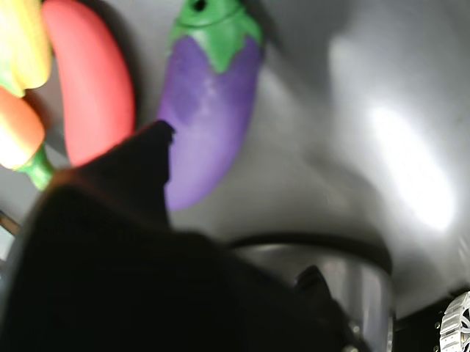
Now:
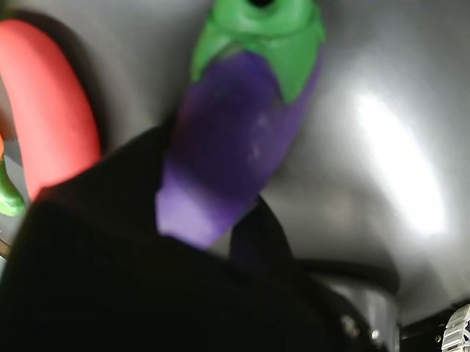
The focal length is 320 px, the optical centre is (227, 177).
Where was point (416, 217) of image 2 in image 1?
[397, 193]
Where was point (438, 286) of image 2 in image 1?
[432, 271]
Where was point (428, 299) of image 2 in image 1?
[424, 285]
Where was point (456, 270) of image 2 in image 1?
[447, 254]
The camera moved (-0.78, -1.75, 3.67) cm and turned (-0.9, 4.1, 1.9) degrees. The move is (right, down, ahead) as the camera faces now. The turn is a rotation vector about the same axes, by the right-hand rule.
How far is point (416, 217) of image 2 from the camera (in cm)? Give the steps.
Same point in image 1: (397, 193)
Lens distortion: too large to triangulate
Estimated depth: about 14.2 cm
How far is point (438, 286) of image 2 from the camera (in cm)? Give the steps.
Same point in image 1: (432, 271)
Lens distortion: too large to triangulate
Estimated depth: about 21.0 cm
